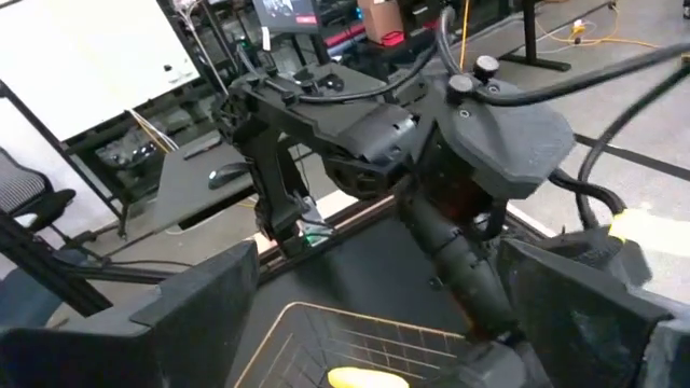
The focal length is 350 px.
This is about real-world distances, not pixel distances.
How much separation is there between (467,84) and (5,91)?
11.586 feet

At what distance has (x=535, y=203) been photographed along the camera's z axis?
182.7 centimetres

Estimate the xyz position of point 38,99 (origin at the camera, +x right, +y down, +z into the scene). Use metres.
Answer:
(-2.400, -0.731, 2.651)

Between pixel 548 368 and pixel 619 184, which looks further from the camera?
pixel 619 184

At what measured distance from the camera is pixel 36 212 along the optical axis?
2.651 metres

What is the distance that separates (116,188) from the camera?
3249mm

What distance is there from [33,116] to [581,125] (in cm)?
393.5

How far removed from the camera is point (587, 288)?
7.3cm

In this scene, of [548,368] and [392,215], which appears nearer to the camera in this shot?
[548,368]

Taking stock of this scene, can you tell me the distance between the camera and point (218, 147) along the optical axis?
4.376 ft

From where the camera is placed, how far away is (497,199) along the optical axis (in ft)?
0.661

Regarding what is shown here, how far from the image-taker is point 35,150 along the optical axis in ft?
9.044

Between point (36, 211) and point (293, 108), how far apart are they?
10.910ft

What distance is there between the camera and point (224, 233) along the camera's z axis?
8.474 ft

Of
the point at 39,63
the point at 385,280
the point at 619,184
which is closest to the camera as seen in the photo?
the point at 385,280

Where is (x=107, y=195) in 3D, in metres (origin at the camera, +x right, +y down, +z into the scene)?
(-2.275, 0.003, 3.227)

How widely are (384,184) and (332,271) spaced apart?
48.3 centimetres
